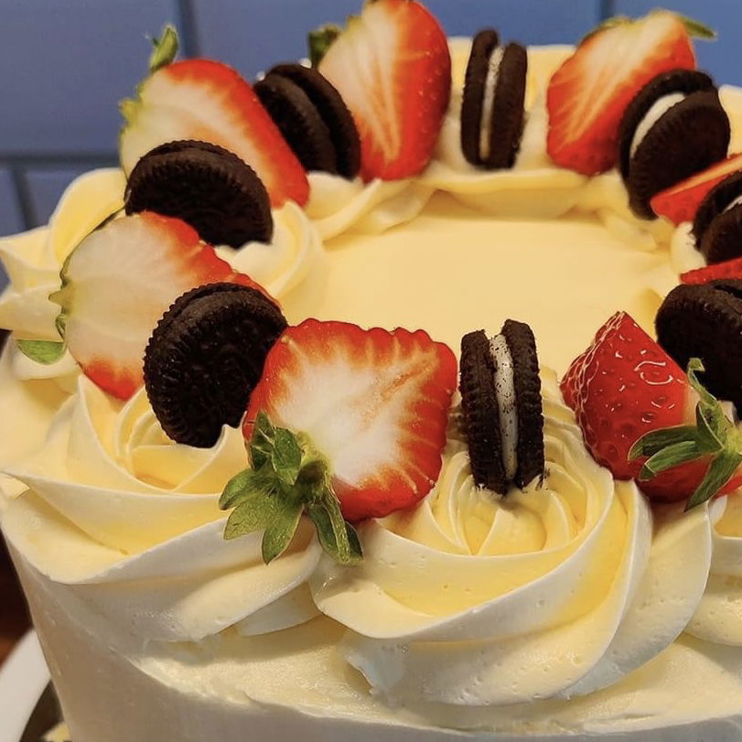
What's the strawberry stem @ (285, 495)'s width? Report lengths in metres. about 0.023 metres
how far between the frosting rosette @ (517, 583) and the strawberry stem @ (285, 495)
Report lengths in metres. about 0.038 metres
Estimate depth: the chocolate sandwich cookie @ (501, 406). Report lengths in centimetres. about 29.4 centimetres
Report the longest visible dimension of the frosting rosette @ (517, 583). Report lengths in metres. about 0.058 metres
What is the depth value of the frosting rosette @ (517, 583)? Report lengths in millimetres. about 292 millimetres
